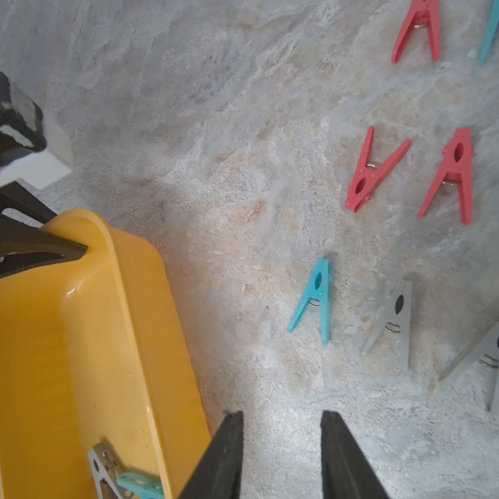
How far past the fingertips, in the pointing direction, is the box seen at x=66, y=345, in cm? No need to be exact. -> 16 centimetres
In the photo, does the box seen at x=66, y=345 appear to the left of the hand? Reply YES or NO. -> YES
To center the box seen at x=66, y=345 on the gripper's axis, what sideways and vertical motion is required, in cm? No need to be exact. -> 22 centimetres left, 11 centimetres down
